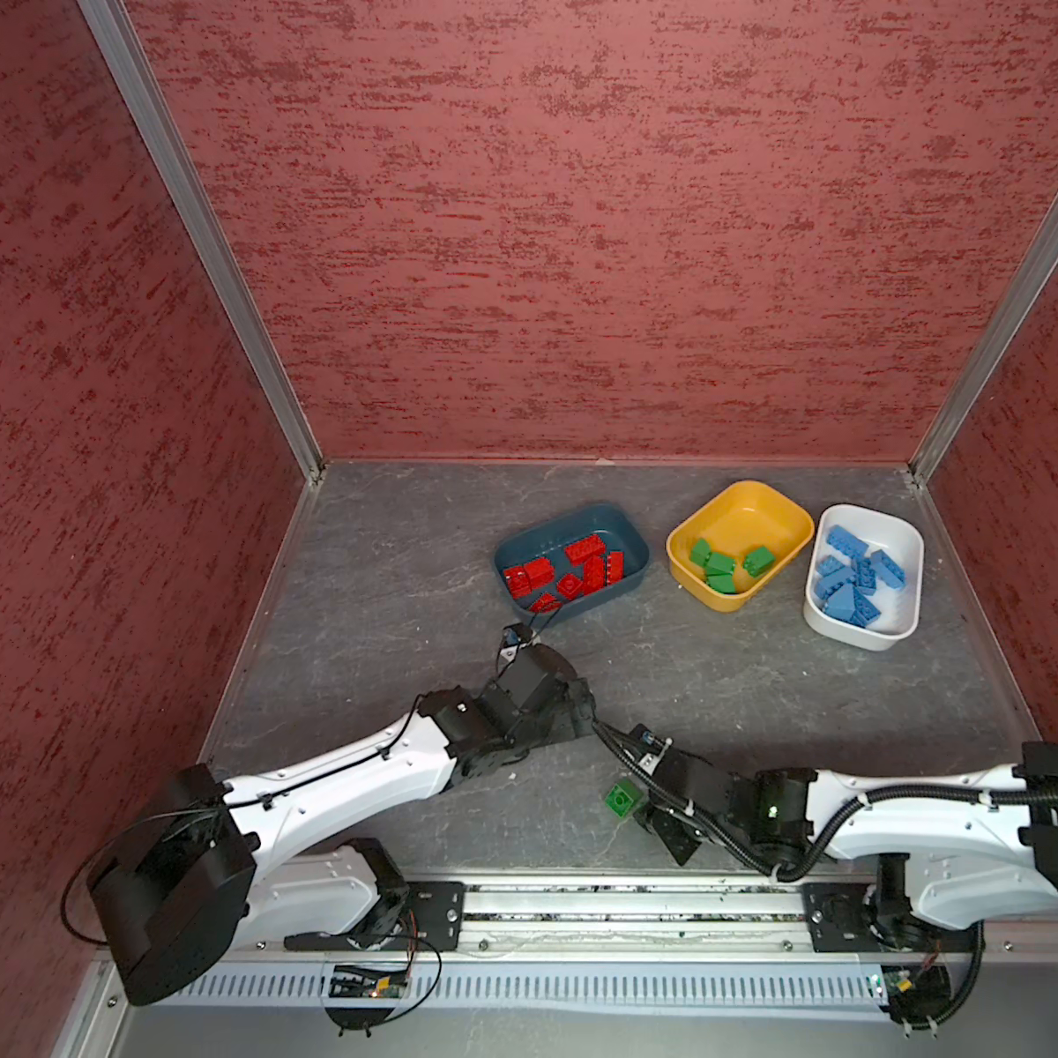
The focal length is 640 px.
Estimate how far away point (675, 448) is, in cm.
124.9
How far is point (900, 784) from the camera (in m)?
0.53
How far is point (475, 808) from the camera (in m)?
0.84
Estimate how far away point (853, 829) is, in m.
0.54
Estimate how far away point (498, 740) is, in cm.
60.6
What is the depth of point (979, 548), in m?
1.11
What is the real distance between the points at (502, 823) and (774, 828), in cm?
39.0
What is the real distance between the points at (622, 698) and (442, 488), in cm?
53.1
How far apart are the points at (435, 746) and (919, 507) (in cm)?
102.3
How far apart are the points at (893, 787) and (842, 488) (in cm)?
77.0
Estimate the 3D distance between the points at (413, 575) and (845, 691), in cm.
71.0
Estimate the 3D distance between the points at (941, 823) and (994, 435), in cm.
79.8
